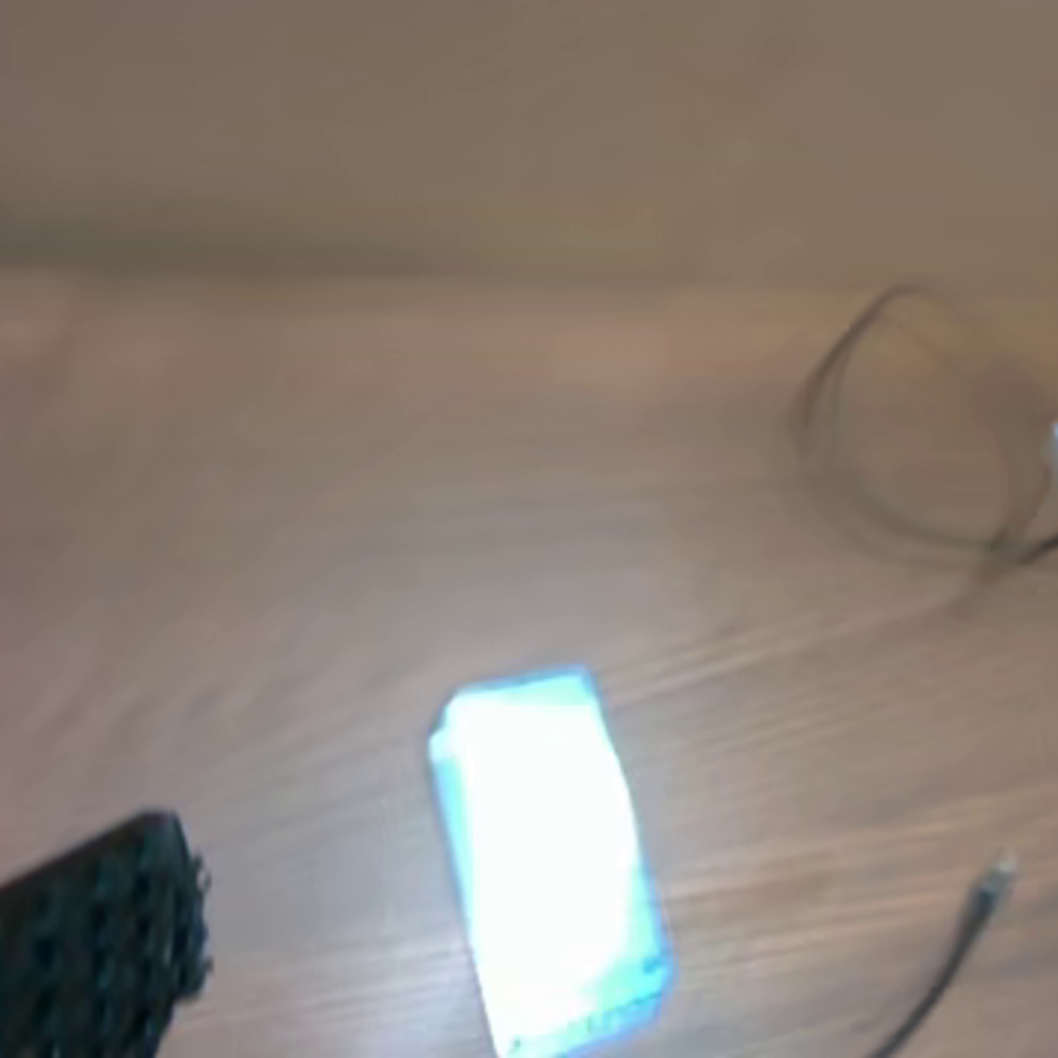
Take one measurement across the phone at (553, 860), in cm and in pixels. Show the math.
Real size ≈ 8.6 cm
Opposite edges: (459, 884), (636, 840)
Size in pixels = √((636 − 459)² + (884 − 840)²) = 182 px
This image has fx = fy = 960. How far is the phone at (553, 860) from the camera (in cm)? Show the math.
Depth = focal length × real size ÷ size in pixels = 960 × 8.6 ÷ 182 = 45.4 cm
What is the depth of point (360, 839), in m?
0.439
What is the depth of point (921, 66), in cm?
54.1
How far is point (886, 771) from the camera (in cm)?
53.3
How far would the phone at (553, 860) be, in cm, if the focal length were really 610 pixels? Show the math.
Depth = focal length × real size ÷ size in pixels = 610 × 8.6 ÷ 182 = 28.8 cm
